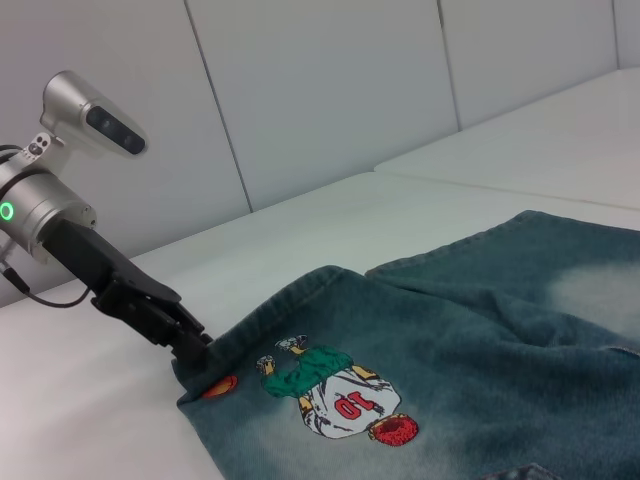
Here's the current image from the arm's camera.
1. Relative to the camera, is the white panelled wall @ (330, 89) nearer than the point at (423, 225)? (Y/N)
N.
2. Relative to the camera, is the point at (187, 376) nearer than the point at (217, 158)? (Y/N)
Y.
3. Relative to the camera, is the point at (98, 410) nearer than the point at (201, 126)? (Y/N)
Y.
